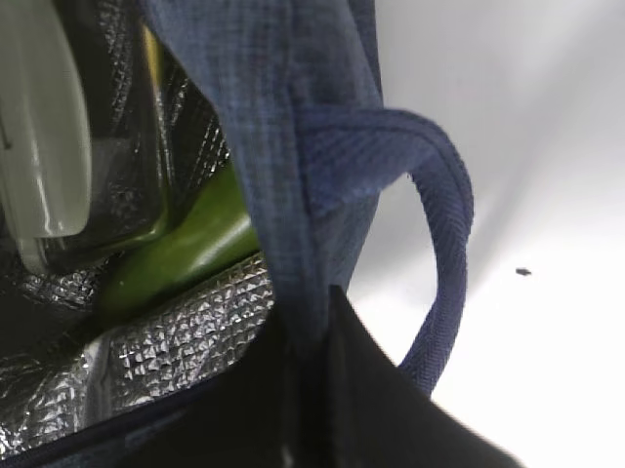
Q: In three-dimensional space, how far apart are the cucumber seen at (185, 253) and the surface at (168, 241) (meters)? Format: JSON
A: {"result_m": 0.009}
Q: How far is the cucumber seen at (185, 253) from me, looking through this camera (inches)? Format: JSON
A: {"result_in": 7.9}
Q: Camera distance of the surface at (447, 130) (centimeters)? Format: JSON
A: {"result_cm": 22.4}
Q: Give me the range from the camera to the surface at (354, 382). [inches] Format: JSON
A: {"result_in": 3.0}
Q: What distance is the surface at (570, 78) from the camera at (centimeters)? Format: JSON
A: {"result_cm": 20.5}
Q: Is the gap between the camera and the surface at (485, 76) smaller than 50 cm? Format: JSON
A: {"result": true}
